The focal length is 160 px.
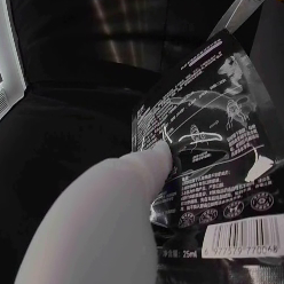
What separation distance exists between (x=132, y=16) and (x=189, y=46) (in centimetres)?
36.5

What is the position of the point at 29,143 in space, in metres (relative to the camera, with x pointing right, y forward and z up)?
(-0.717, 0.848, 0.026)

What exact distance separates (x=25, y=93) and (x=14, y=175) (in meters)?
0.814

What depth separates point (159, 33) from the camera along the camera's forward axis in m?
0.911

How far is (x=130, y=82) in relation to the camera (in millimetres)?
1128

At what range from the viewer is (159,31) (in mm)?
904

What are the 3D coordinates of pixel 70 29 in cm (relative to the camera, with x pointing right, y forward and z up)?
(-45.4, 92.8, 63.8)

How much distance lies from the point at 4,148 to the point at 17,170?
0.263 m

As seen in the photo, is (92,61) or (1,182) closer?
(1,182)

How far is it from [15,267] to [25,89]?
1.254m

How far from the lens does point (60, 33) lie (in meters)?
0.942

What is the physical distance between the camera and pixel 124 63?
1051 mm

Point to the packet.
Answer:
(219, 166)

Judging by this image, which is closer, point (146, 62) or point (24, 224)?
point (24, 224)

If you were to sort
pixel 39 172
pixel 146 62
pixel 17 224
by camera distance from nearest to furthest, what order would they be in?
pixel 17 224 → pixel 39 172 → pixel 146 62

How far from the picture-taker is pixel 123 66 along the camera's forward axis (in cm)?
106.5

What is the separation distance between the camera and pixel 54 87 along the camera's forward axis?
119.9cm

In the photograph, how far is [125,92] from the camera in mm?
1155
